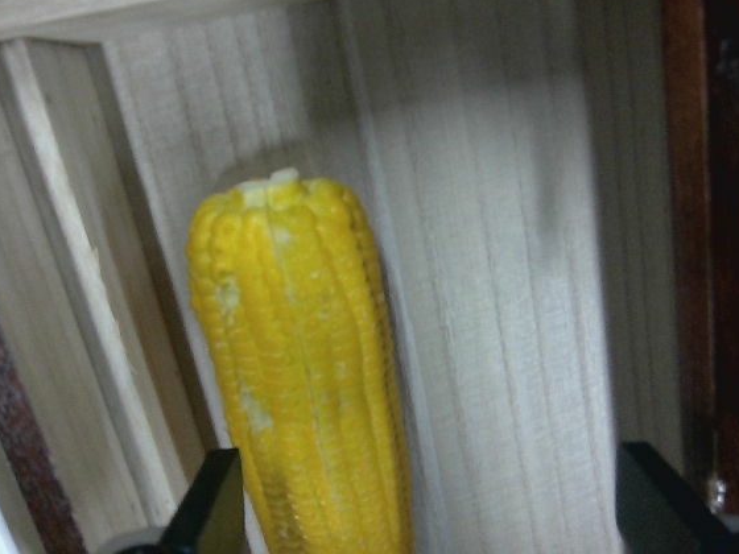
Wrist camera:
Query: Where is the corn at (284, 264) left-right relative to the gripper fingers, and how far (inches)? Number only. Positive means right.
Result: -1.4
